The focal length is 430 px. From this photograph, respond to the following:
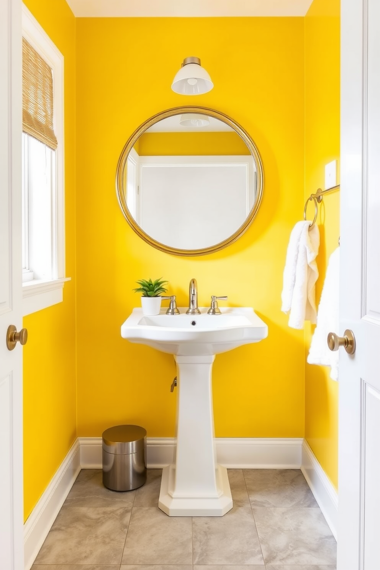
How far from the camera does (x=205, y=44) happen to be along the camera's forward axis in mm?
2275

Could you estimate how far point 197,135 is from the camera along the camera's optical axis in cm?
227

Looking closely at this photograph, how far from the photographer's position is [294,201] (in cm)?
231

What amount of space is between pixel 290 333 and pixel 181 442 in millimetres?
828

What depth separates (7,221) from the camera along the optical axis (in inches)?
41.4

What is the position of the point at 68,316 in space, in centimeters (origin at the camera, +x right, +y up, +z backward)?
(-62, -16, -222)

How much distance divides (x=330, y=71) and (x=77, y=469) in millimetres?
2292

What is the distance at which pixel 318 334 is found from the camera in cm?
166

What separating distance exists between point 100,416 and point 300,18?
2373mm

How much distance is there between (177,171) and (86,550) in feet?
5.78

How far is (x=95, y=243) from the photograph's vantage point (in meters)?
2.33

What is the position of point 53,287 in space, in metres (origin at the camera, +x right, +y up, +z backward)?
(-0.61, -0.01, -1.95)

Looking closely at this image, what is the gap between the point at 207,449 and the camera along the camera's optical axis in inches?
78.2

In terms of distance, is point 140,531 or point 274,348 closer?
point 140,531

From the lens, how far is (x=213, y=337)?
1.79m

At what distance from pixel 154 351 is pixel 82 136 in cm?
121

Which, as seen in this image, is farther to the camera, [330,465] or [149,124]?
[149,124]

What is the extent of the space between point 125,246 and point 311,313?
3.35 ft

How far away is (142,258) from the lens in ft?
7.64

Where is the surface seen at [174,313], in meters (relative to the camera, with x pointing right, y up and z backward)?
(-0.08, -0.15, -2.22)
